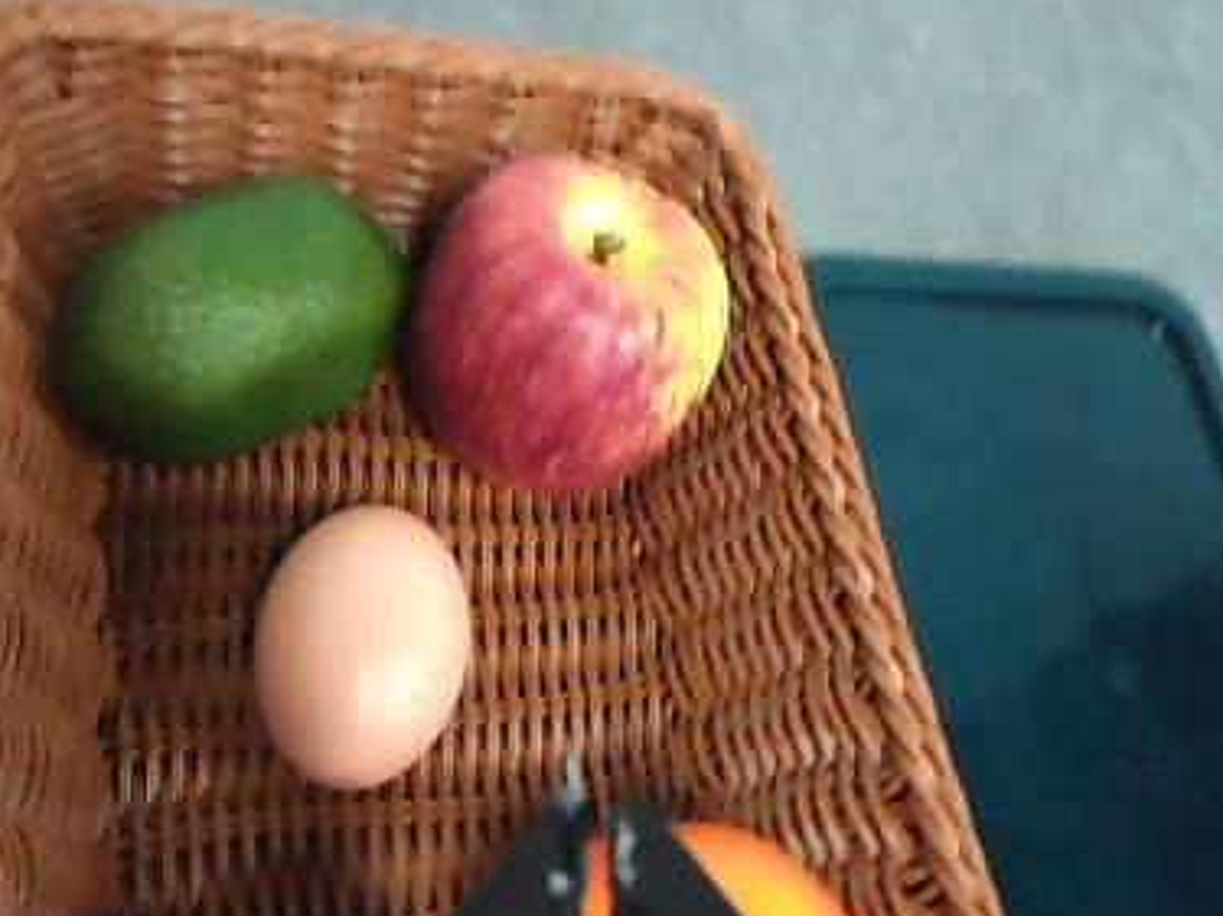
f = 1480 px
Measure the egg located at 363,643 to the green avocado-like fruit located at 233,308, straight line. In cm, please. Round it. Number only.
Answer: 7
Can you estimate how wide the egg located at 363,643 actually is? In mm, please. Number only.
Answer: 44
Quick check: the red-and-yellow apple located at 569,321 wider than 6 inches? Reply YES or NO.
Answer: NO
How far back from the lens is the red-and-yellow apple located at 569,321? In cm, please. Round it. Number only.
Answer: 31
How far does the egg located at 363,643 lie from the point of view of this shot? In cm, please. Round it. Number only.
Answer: 29
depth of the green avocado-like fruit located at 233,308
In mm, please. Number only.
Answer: 301
